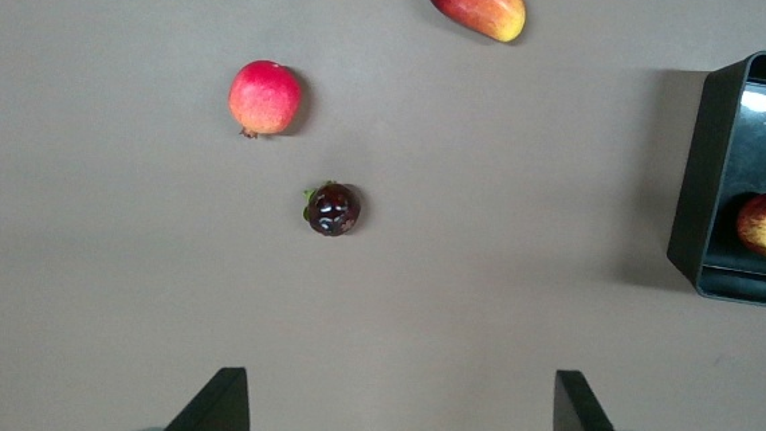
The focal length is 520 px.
To get the larger pinkish-red fruit at [263, 101] out of the picture by the longest sideways route, do I slide it right or left?
Answer:
right
Does the larger pinkish-red fruit at [263, 101] lie within pixel columns 0 to width / 2?
Answer:
yes
